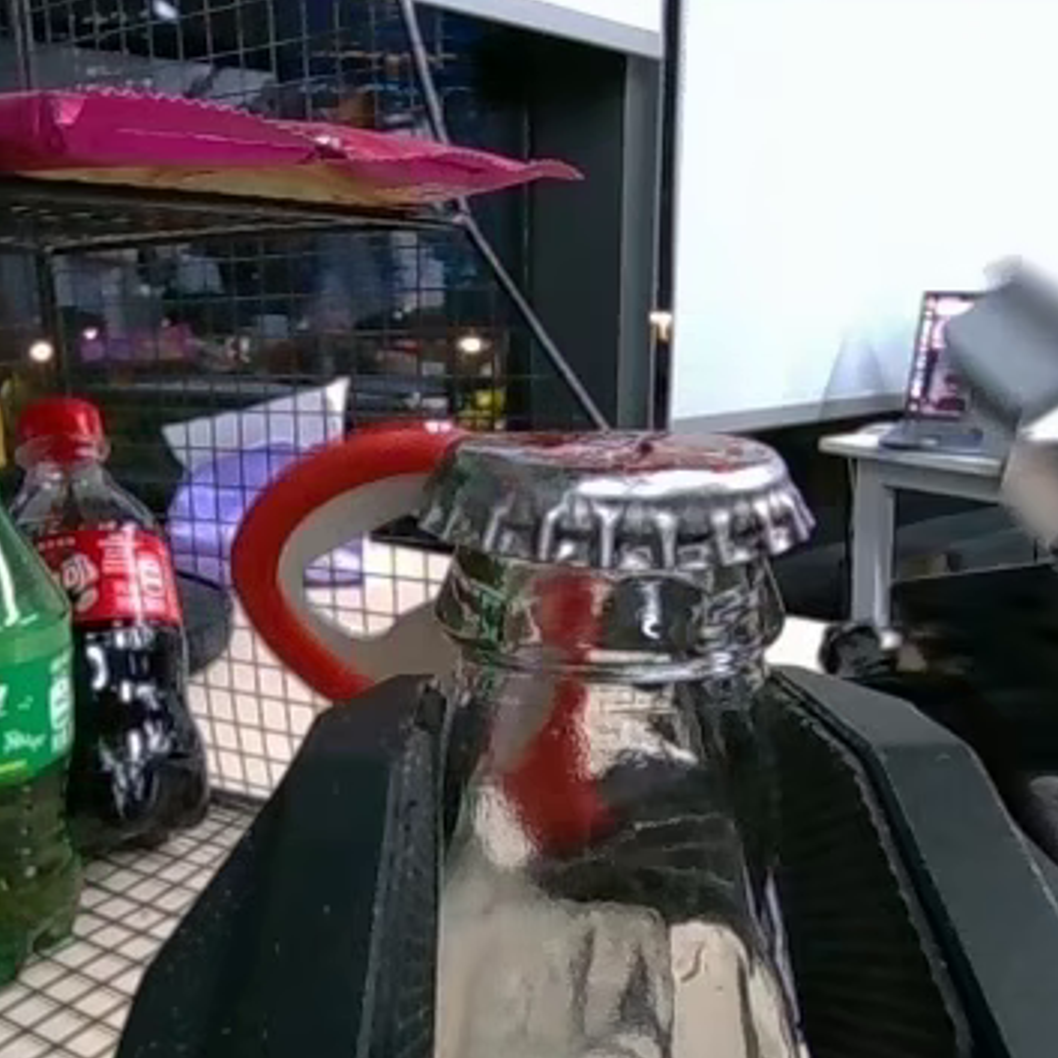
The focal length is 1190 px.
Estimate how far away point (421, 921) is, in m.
0.075
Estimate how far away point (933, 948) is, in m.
0.063
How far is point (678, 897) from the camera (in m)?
0.090
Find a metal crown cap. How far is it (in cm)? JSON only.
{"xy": [585, 499], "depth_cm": 8.7}
